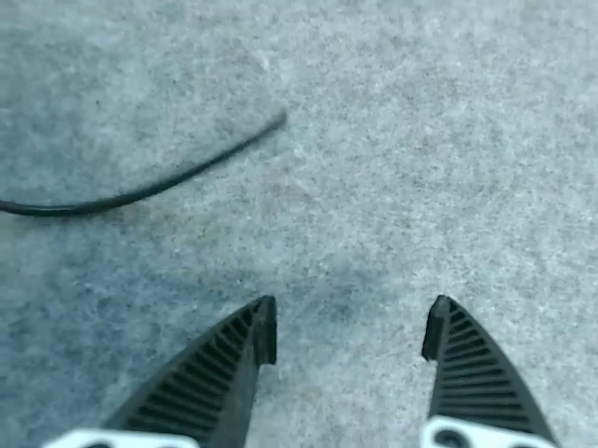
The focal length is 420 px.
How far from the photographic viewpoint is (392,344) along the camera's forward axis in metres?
0.14

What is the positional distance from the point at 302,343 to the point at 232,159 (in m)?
0.07

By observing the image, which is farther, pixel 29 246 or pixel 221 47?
pixel 221 47

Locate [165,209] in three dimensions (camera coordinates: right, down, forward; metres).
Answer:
(-0.049, -0.005, 0.144)

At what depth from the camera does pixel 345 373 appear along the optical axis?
0.454 ft

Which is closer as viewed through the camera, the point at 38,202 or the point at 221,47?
the point at 38,202

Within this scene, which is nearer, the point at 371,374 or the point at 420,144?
the point at 371,374

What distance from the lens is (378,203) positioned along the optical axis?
15.6cm

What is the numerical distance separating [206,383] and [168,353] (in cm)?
4.7

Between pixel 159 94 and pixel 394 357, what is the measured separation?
12.5 centimetres

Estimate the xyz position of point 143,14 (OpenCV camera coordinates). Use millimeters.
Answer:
(-64, -81, 163)

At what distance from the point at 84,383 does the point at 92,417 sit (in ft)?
0.03

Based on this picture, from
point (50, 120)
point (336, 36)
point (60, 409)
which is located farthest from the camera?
point (336, 36)

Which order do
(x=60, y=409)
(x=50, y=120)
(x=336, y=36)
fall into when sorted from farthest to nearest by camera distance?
(x=336, y=36) → (x=50, y=120) → (x=60, y=409)

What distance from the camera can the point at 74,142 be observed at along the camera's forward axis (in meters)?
0.15

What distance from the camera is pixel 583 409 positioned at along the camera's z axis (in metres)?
0.14

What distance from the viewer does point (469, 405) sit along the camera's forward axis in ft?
0.27

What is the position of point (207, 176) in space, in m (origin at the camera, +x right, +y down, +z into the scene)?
(-0.036, -0.017, 0.149)

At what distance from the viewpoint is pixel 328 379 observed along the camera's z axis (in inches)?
5.41

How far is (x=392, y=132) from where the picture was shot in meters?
0.16

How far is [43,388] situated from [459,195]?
15.3 cm

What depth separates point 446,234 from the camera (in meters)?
0.16

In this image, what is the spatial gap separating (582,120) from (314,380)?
15.4 centimetres
